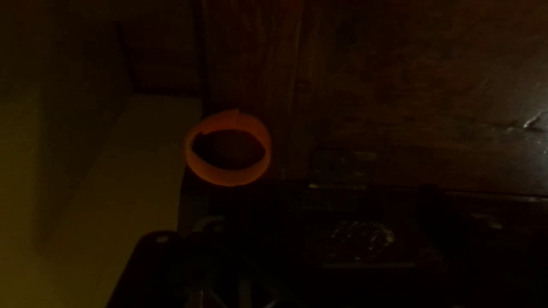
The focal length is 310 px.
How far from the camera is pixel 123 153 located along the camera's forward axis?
2.942ft

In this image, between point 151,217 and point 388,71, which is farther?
point 151,217

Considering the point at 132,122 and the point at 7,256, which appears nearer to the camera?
the point at 7,256

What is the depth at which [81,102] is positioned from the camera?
0.806 m

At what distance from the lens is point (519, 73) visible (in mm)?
157

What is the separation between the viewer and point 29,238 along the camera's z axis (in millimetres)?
689

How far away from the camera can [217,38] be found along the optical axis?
0.148 meters

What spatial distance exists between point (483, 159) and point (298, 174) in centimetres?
11.8

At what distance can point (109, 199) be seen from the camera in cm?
79.8

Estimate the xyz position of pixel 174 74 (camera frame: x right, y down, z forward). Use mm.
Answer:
(-329, -263, 1016)

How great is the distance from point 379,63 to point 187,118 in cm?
90.7

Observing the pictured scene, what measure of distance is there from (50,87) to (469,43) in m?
0.819

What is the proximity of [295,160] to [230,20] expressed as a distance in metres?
0.096

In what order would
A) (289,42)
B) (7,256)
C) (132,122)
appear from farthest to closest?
(132,122) → (7,256) → (289,42)

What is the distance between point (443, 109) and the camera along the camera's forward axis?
0.570 ft

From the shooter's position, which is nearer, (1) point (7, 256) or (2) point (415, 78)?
(2) point (415, 78)

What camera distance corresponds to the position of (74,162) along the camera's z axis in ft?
2.619

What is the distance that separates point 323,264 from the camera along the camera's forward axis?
1.004 ft

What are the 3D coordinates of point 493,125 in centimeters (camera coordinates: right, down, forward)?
(12.5, -1.7, 18.1)

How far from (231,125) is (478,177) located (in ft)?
0.557

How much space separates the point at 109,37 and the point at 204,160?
88.5cm

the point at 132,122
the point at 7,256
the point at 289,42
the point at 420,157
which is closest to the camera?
the point at 289,42

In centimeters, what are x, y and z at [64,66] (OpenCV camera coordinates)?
(-49.6, -20.9, 74.0)
